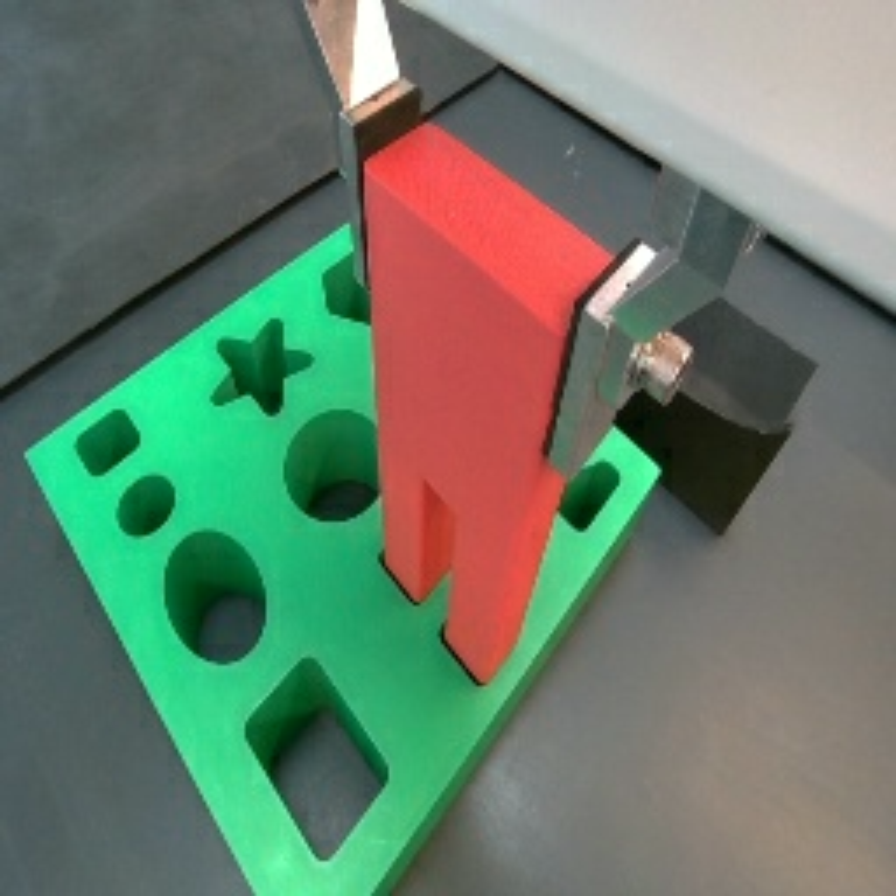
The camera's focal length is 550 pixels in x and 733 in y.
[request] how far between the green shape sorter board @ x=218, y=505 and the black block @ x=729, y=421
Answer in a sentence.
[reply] The black block @ x=729, y=421 lies at a distance from the green shape sorter board @ x=218, y=505 of about 26.2 centimetres.
